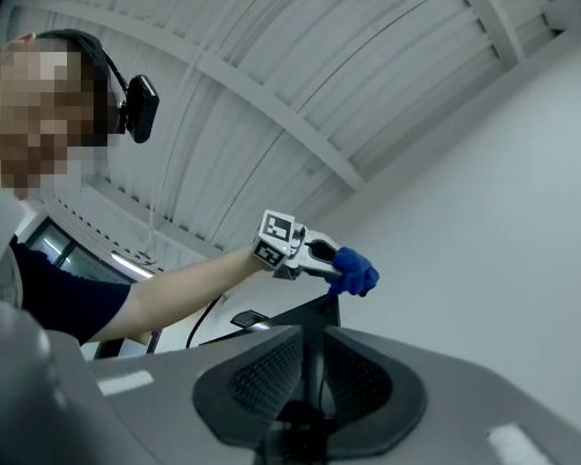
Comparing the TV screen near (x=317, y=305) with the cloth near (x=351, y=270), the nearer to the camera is the cloth.
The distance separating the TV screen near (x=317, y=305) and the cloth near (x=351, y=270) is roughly 14.6 centimeters.
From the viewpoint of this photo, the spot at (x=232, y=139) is 131.4 centimeters away.
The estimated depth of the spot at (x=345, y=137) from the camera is 120.1 centimeters.
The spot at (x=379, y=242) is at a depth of 86.6 centimeters.
